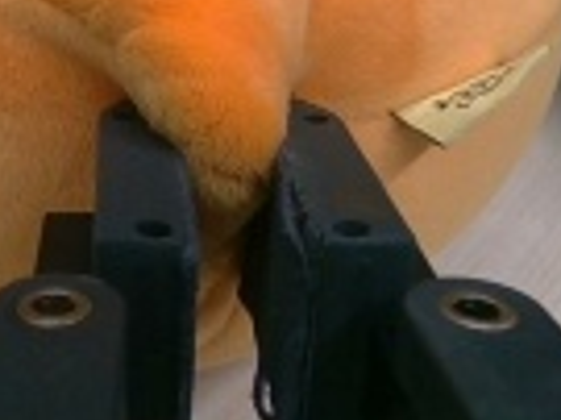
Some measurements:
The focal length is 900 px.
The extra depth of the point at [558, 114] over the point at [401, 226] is 16.1 cm.
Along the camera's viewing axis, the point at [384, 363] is 8.0 cm out.
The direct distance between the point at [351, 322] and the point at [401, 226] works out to 0.9 cm.
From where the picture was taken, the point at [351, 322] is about 8.0 cm away.
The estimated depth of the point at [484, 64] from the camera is 12.1 cm.
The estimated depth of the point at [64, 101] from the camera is 9.6 cm.
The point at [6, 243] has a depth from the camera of 10.3 cm.
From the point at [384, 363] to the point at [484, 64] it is 5.4 cm.
